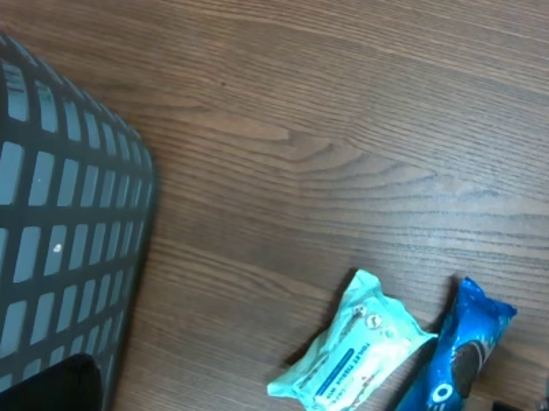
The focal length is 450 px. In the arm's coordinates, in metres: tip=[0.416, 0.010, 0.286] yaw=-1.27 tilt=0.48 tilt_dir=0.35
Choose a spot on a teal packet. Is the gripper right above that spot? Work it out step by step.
Teal packet: at (373, 336)
Spot straight below the gripper: (334, 269)
Gap right in the image ≈ 0.031 m
Gap up in the image ≈ -0.051 m
Image right, in the arm's axes = (cos(yaw), sin(yaw)) = (cos(-1.27), sin(-1.27)) = (0.296, -0.955)
Image up, in the arm's axes = (-sin(yaw), cos(yaw)) = (0.955, 0.296)
Move = gap right × image right + gap up × image up = 0.031 × (0.296, -0.955) + (-0.051) × (0.955, 0.296) = (-0.040, -0.045) m
New position = tip + move = (0.416, 0.010) + (-0.040, -0.045) = (0.376, -0.035) m
Length of the move = √((-0.040)² + (-0.045)²) = 0.060 m
Lined up (within 0.02 m)? 0.060 ≥ 0.02, so no
